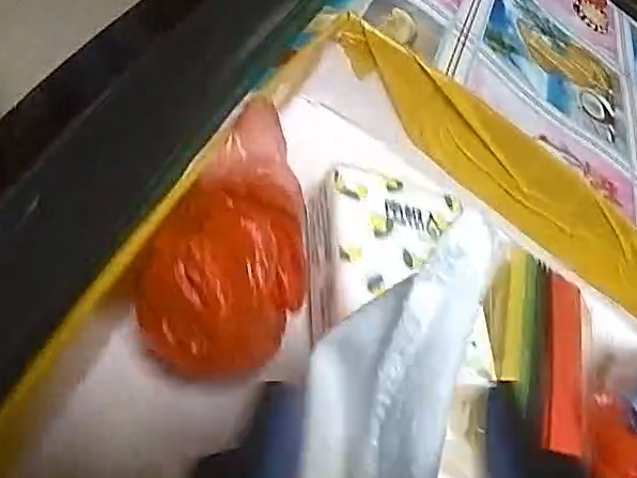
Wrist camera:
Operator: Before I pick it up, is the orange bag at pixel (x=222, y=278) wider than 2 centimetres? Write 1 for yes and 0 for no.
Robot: 1
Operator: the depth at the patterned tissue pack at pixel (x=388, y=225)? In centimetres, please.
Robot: 20.6
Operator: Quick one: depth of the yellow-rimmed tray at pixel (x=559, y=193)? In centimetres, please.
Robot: 26.0
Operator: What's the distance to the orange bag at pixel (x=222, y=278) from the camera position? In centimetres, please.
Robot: 14.5
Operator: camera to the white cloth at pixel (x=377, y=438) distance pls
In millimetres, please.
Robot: 112
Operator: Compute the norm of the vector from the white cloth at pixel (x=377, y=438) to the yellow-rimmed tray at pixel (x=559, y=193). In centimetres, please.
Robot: 17.2
